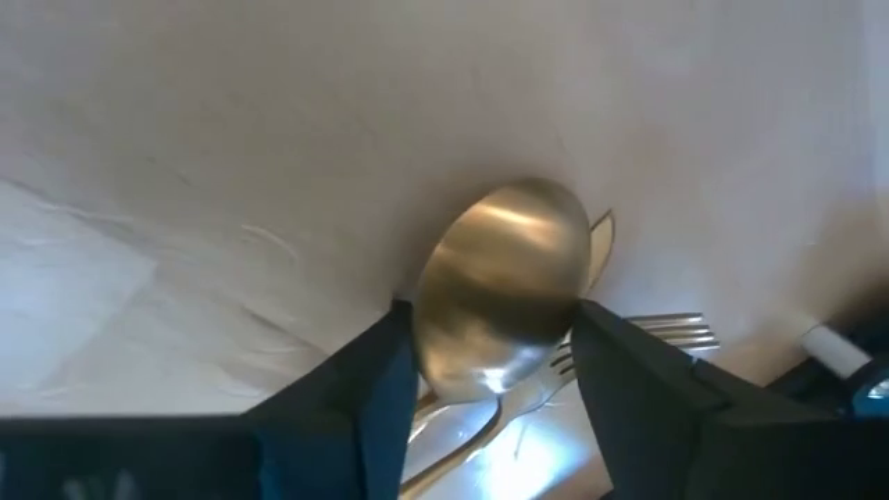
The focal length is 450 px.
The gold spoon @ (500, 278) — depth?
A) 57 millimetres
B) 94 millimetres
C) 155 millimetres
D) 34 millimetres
B
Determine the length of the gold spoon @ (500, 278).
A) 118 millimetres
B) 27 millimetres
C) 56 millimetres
C
